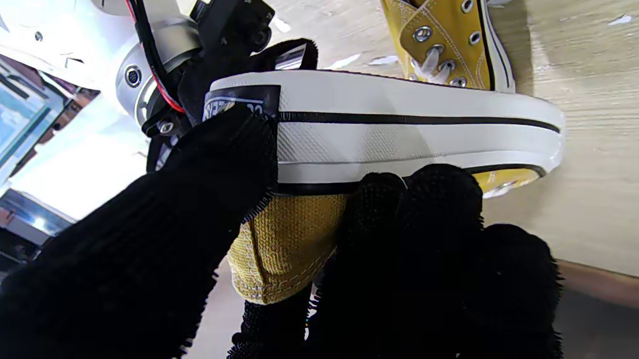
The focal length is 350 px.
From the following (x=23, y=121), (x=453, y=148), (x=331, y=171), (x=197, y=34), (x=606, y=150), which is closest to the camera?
(x=331, y=171)

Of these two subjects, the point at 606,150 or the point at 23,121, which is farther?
the point at 23,121

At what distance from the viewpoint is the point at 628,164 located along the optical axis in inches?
11.81

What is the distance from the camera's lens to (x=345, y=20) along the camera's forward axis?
1.207ft

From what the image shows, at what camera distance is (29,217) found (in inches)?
124.15

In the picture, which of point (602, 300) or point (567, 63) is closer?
point (567, 63)

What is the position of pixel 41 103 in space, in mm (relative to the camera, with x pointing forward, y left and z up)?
(2868, 2310, 627)

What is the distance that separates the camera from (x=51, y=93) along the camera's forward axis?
9.470 ft

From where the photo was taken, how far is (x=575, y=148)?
1.058 feet

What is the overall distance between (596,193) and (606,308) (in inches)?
6.30

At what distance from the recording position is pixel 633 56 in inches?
9.23

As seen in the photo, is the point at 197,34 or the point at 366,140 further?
the point at 197,34

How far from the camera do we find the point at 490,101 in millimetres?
168

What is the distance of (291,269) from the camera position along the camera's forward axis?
0.112m

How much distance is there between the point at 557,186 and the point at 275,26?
372mm

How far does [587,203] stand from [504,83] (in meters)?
0.180

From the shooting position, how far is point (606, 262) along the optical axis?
41.4 cm

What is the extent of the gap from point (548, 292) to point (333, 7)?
13.68 inches

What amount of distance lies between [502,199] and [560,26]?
256mm

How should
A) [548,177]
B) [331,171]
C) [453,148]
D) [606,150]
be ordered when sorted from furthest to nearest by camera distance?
[548,177] → [606,150] → [453,148] → [331,171]

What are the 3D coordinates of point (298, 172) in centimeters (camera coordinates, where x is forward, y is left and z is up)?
(11.4, 0.7, 0.2)

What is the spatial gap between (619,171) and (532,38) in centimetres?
15.1

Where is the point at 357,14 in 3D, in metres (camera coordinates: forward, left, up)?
(0.352, -0.037, 0.158)
